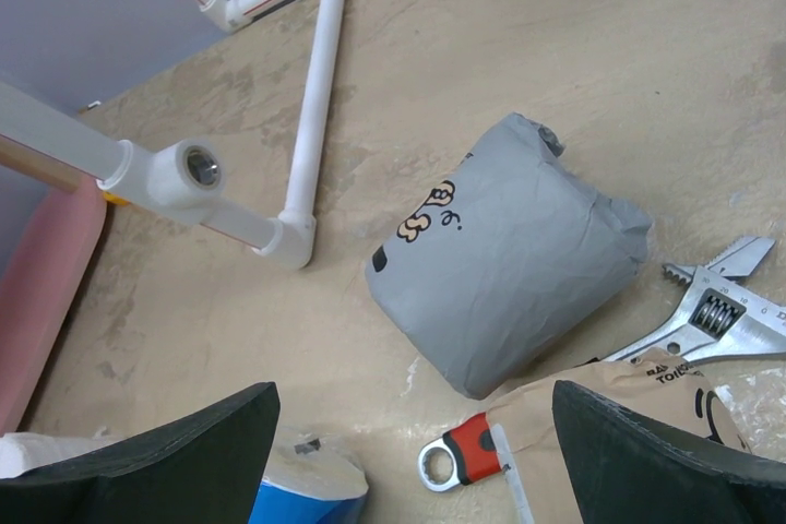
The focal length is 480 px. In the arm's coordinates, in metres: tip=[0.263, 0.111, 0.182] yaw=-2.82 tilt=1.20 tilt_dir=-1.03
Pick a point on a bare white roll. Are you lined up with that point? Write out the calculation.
Bare white roll: at (20, 452)
Where the gripper would land if lowered vertically: (503, 412)
Error right in the image ≈ -0.383 m
Error up in the image ≈ -0.010 m
Image right, in the arm's axes = (cos(yaw), sin(yaw)) = (cos(-2.82), sin(-2.82)) = (-0.949, -0.316)
Image up, in the arm's axes = (-sin(yaw), cos(yaw)) = (0.316, -0.949)
Move = error right × image right + error up × image up = -0.383 × (-0.949, -0.316) + (-0.010) × (0.316, -0.949) = (0.360, 0.131) m
Target = tip + move = (0.263, 0.111) + (0.360, 0.131) = (0.623, 0.242) m
Distance to move = √(0.360² + 0.131²) = 0.383 m
Lined up (within 0.02 m)? 0.383 ≥ 0.02, so no
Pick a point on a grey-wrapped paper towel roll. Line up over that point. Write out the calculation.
Grey-wrapped paper towel roll: at (517, 248)
Where the gripper would land if lowered vertically: (503, 412)
Error right in the image ≈ 0.016 m
Error up in the image ≈ 0.076 m
Image right, in the arm's axes = (cos(yaw), sin(yaw)) = (cos(-2.82), sin(-2.82)) = (-0.949, -0.316)
Image up, in the arm's axes = (-sin(yaw), cos(yaw)) = (0.316, -0.949)
Move = error right × image right + error up × image up = 0.016 × (-0.949, -0.316) + 0.076 × (0.316, -0.949) = (0.009, -0.077) m
Target = tip + move = (0.263, 0.111) + (0.009, -0.077) = (0.272, 0.034) m
Distance to move = √(0.009² + (-0.077)²) = 0.078 m
Lined up before moving (within 0.02 m)? 0.078 ≥ 0.02, so no
